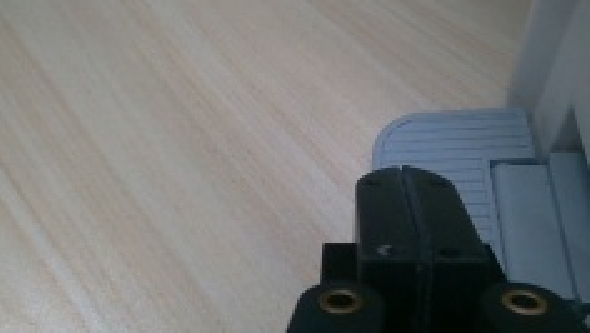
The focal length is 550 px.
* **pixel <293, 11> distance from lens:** 18.1 cm
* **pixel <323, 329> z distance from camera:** 6.2 cm
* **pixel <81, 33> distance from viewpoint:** 17.6 cm
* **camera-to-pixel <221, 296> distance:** 11.9 cm
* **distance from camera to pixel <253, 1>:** 18.5 cm
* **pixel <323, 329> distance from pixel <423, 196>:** 3.4 cm
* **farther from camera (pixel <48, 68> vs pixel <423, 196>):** pixel <48, 68>
